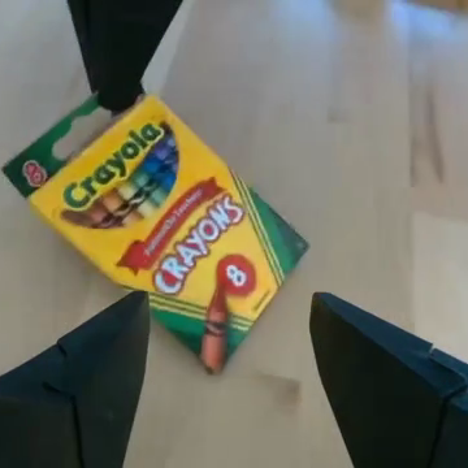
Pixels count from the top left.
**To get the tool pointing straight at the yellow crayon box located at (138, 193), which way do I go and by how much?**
3.1 cm left, 1.5 cm up

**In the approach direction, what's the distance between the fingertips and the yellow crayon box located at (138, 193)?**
6.7 cm

